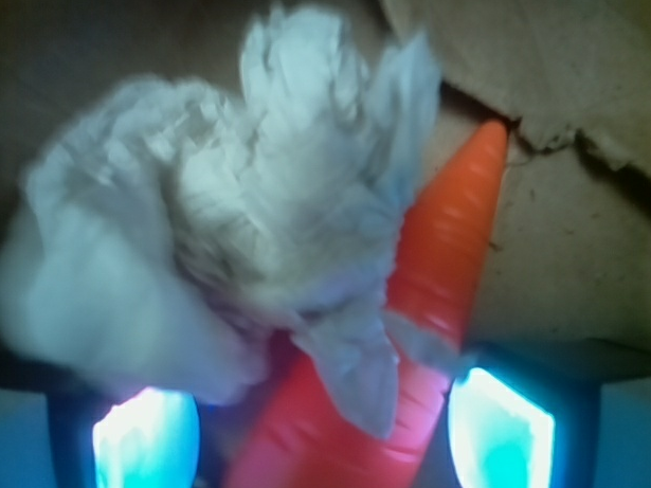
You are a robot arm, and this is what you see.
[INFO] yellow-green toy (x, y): Can't see any yellow-green toy.
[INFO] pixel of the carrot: [439, 302]
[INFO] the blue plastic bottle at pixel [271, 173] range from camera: Not in view.
